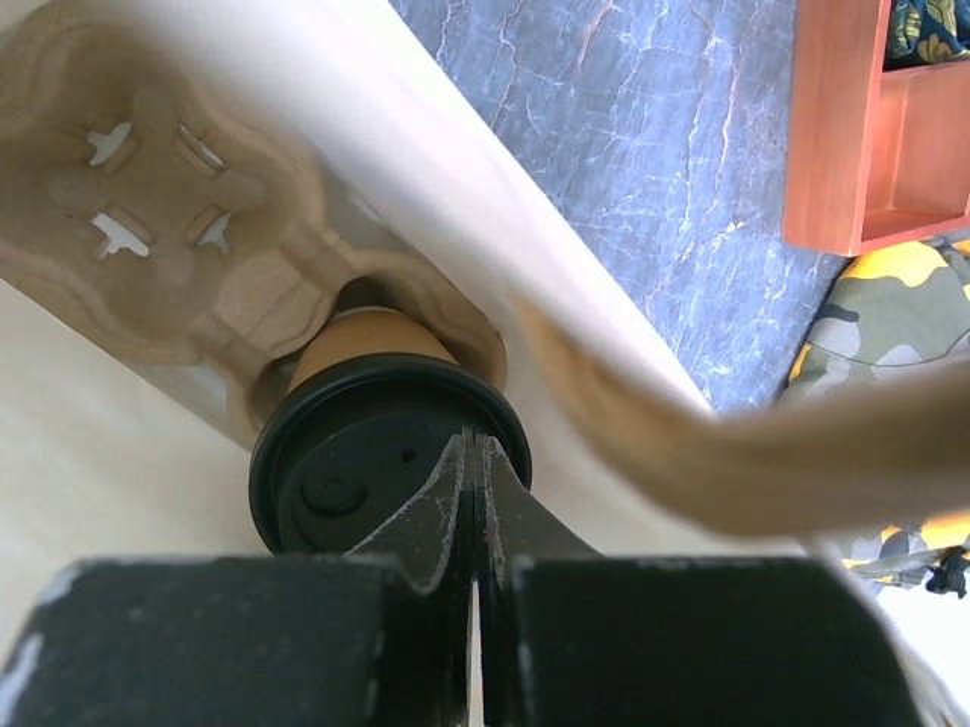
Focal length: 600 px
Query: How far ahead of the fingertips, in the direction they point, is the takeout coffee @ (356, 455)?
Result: 1.6 cm
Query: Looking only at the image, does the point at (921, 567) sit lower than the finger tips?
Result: yes
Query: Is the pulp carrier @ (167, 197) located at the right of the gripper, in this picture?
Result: no
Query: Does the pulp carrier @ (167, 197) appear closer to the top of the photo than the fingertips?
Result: yes
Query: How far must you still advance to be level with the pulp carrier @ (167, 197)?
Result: 12.5 cm
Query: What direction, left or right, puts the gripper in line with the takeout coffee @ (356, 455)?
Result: left
